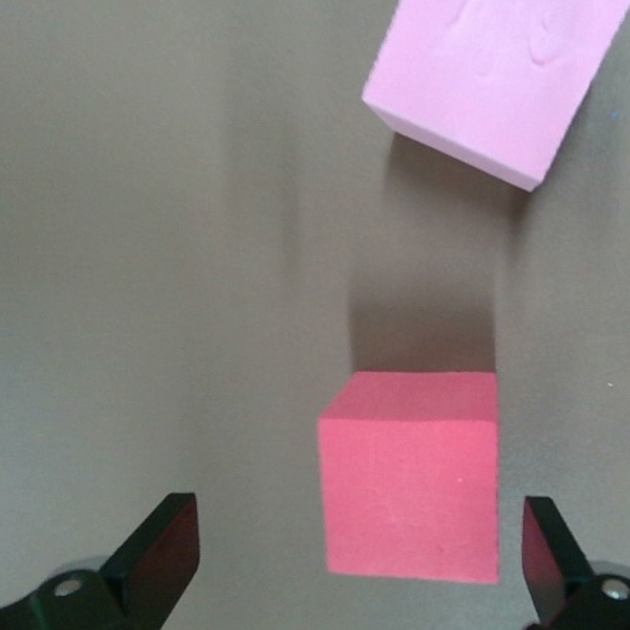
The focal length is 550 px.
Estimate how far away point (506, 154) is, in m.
0.166
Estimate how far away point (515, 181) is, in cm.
20.1
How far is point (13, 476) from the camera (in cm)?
28.9
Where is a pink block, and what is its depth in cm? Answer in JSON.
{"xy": [505, 63], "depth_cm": 16.2}
